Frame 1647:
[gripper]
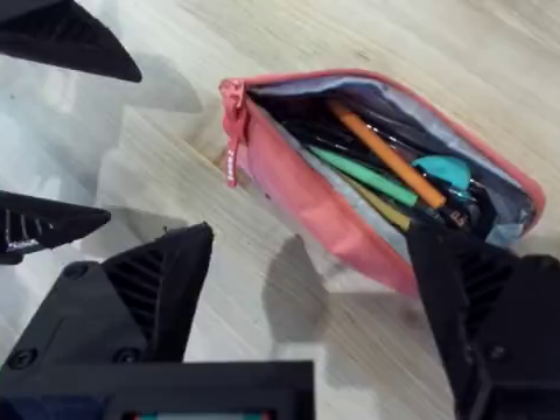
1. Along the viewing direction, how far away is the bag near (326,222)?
Roughly 0.255 m
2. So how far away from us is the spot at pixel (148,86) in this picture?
Roughly 0.392 m
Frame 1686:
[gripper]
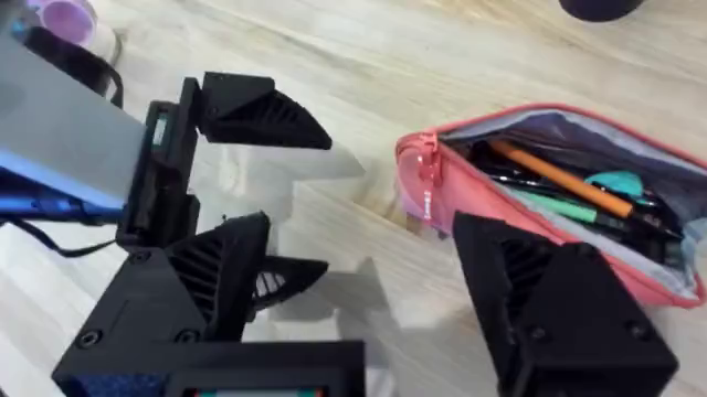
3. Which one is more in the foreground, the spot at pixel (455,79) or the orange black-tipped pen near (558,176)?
The orange black-tipped pen near (558,176)
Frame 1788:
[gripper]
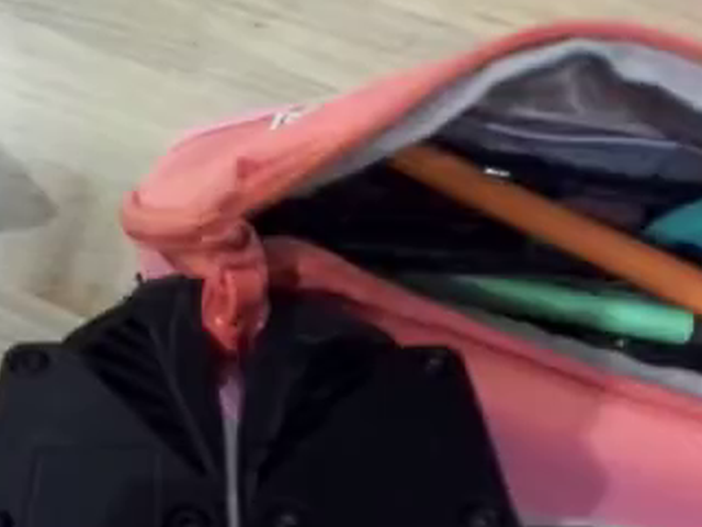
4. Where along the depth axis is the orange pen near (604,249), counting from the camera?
Roughly 0.215 m
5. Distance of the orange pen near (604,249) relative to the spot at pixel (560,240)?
Roughly 0.012 m
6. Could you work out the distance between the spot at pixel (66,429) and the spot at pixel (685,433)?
Roughly 0.156 m
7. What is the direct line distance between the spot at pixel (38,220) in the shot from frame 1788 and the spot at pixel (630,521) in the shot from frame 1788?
Roughly 0.208 m
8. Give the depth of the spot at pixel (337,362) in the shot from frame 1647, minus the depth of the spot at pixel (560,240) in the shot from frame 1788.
0.102 m
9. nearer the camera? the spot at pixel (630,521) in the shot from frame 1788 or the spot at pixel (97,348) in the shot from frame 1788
The spot at pixel (97,348) in the shot from frame 1788
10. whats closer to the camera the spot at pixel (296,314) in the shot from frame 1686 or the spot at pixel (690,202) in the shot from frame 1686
The spot at pixel (690,202) in the shot from frame 1686
